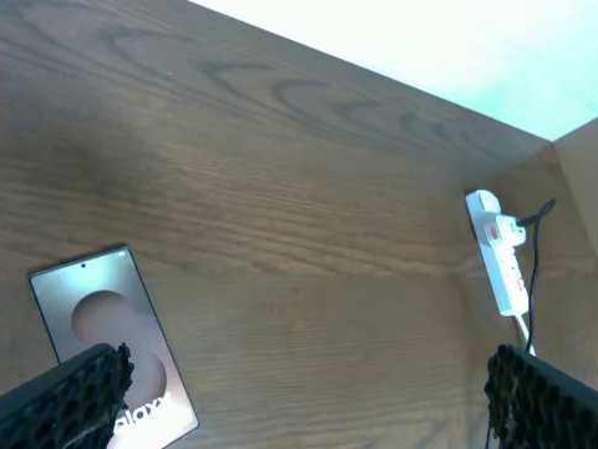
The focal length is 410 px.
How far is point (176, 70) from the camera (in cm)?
45.5
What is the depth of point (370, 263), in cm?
51.1
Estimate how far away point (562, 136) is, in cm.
99.1
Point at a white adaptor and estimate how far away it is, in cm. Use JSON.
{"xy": [498, 231], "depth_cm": 61.3}
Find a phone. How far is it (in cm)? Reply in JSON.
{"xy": [89, 291], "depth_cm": 31.8}
